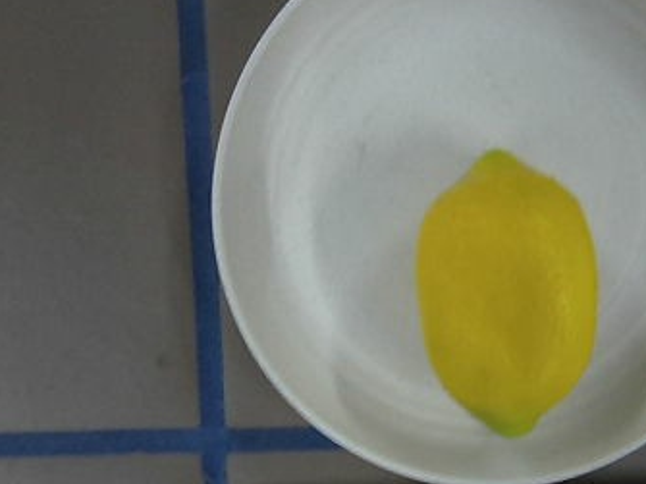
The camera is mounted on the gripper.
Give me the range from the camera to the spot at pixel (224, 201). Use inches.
Around 12.2 inches.

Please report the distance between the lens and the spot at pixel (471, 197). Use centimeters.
Around 28.4 centimeters.

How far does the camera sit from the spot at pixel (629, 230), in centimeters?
32.6 centimeters from the camera.

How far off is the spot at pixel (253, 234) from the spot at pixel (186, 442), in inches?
Just about 3.5 inches.

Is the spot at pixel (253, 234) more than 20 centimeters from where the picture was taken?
yes

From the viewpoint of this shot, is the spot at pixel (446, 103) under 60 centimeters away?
yes

